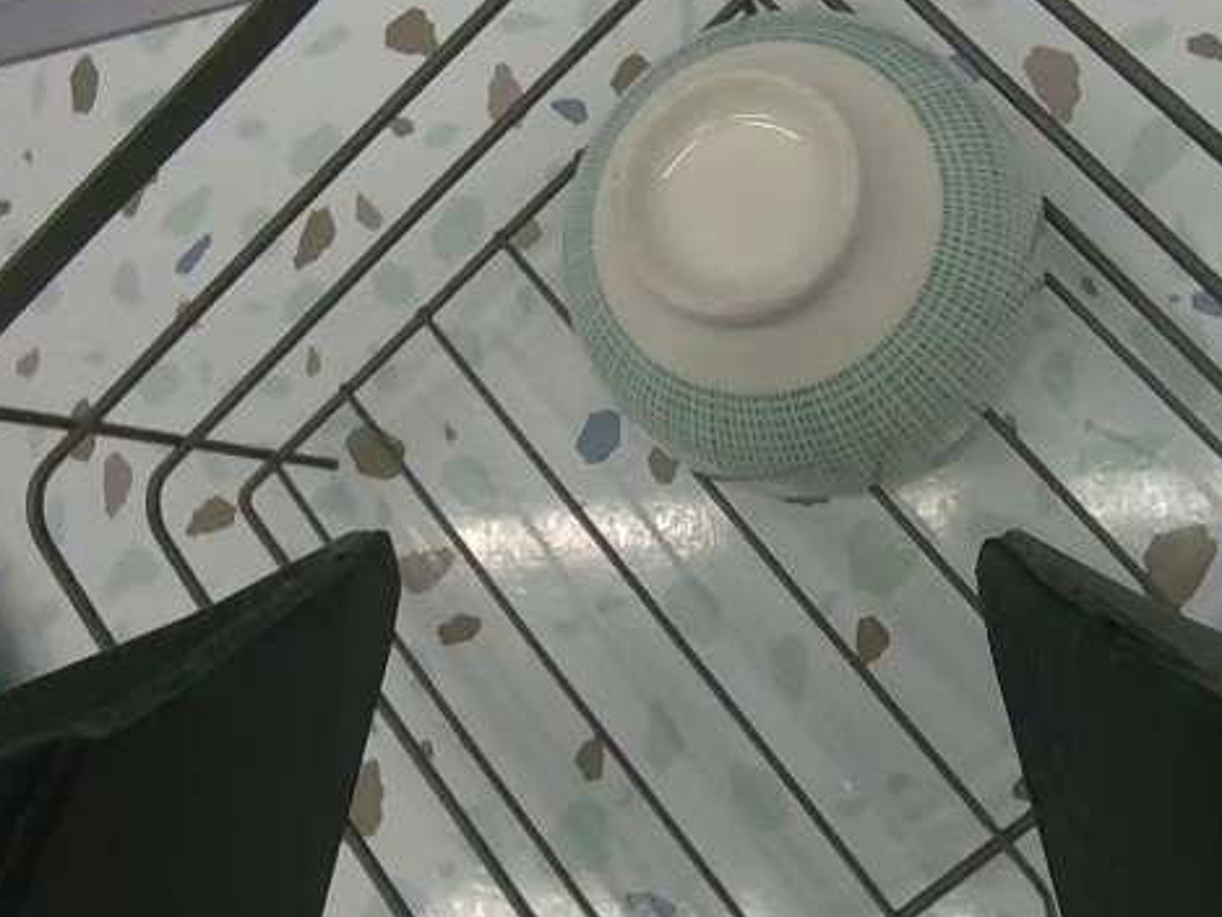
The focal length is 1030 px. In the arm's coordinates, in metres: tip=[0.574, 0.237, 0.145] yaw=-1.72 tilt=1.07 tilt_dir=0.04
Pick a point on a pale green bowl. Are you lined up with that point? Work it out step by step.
Pale green bowl: pixel (884, 418)
Going straight down, the gripper lands at: (836, 577)
Error right in the picture ≈ 0.022 m
Error up in the picture ≈ 0.031 m
Picture right, in the arm's axes = (cos(yaw), sin(yaw)) = (cos(-1.72), sin(-1.72)) = (-0.149, -0.989)
Picture up, in the arm's axes = (-sin(yaw), cos(yaw)) = (0.989, -0.149)
Move = error right × picture right + error up × picture up = 0.022 × (-0.149, -0.989) + 0.031 × (0.989, -0.149) = (0.027, -0.026) m
New position = tip + move = (0.574, 0.237) + (0.027, -0.026) = (0.601, 0.211) m
Length of the move = √(0.027² + (-0.026)²) = 0.037 m
Lined up (within 0.02 m)? 0.037 ≥ 0.02, so no
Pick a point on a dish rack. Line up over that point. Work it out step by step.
Dish rack: pixel (50, 243)
Going straight down, the gripper lands at: (836, 577)
Error right in the picture ≈ -0.126 m
Error up in the picture ≈ 0.061 m
Picture right, in the arm's axes = (cos(yaw), sin(yaw)) = (cos(-1.72), sin(-1.72)) = (-0.149, -0.989)
Picture up, in the arm's axes = (-sin(yaw), cos(yaw)) = (0.989, -0.149)
Move = error right × picture right + error up × picture up = -0.126 × (-0.149, -0.989) + 0.061 × (0.989, -0.149) = (0.079, 0.116) m
New position = tip + move = (0.574, 0.237) + (0.079, 0.116) = (0.653, 0.353) m
Length of the move = √(0.079² + 0.116²) = 0.140 m
Lined up already (within 0.02 m)? 0.140 ≥ 0.02, so no
